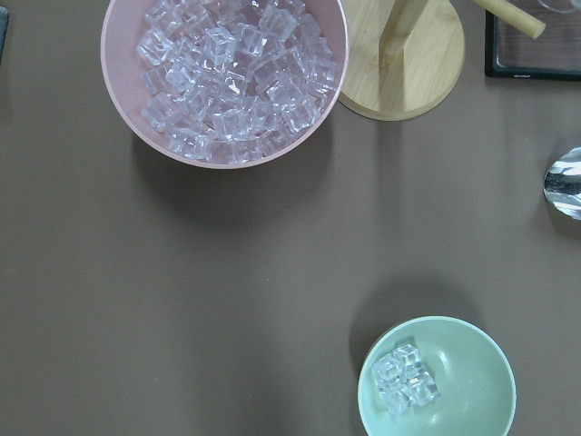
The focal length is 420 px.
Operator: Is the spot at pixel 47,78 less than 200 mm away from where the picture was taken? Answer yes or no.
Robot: No.
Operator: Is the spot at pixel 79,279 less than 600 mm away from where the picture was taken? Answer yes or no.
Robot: Yes.
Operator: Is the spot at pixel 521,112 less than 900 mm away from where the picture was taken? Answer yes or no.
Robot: Yes.
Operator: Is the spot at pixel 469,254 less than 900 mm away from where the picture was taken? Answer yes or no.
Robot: Yes.
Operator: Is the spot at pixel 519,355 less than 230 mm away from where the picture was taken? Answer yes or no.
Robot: No.
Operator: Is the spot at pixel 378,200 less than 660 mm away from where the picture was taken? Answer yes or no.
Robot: Yes.
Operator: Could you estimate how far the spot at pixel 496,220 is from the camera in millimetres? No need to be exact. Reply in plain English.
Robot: Around 424 mm.
